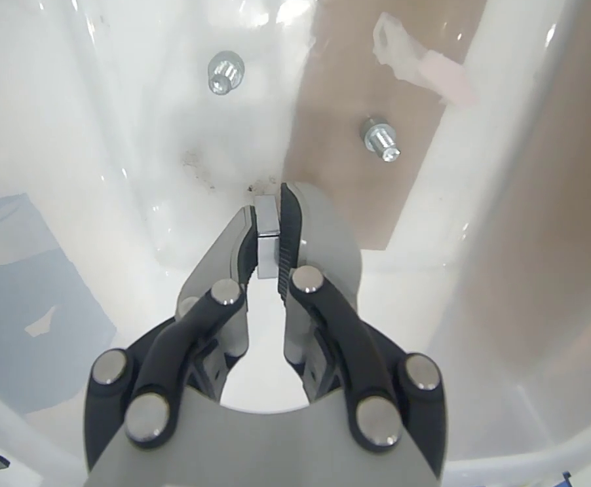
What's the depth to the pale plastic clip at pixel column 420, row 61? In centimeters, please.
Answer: 11.3
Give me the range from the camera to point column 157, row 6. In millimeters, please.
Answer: 89
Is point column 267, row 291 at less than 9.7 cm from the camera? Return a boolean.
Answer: False
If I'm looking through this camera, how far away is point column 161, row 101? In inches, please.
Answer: 4.3
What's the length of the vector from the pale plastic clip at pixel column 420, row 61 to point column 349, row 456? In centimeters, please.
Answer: 12.3
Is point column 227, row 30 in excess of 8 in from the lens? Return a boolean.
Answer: False
